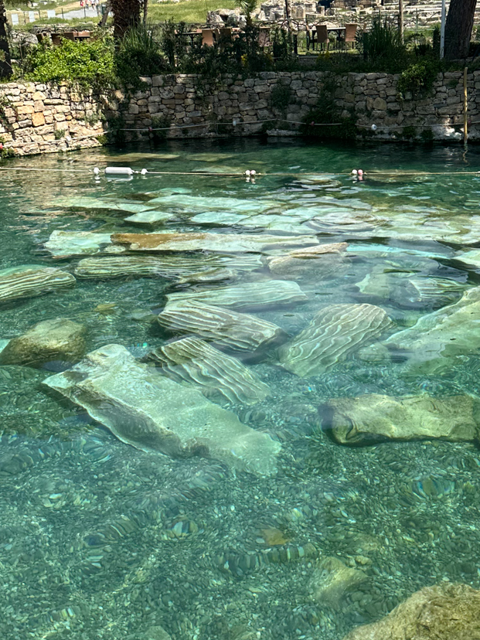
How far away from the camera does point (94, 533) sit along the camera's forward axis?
147 inches

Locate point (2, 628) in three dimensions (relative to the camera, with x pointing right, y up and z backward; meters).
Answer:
(-0.94, -1.23, -3.20)

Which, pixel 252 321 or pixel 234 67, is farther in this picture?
pixel 234 67

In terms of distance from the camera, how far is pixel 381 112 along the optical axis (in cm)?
1575

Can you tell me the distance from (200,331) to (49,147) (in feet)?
37.9

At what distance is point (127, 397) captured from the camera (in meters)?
4.87

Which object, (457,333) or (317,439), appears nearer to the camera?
(317,439)

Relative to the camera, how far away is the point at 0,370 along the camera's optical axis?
5608mm

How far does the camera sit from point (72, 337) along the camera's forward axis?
593 centimetres

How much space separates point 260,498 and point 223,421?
0.78 m

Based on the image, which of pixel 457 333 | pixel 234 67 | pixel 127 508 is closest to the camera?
pixel 127 508

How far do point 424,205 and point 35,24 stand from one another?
92.4 ft

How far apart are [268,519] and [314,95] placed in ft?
46.5

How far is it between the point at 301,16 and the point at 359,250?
21.5 meters

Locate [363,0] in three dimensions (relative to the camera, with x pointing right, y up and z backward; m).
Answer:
(4.46, 11.49, -27.65)

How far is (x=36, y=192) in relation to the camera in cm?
1205

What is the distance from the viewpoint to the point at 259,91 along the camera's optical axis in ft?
56.5

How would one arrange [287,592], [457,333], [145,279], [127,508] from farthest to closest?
1. [145,279]
2. [457,333]
3. [127,508]
4. [287,592]

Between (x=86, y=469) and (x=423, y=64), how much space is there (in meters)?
13.0

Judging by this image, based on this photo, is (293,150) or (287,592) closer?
(287,592)

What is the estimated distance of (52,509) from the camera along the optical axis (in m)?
3.95

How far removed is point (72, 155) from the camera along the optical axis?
51.5ft

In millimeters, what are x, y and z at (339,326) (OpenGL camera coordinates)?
(745, -48, -5748)
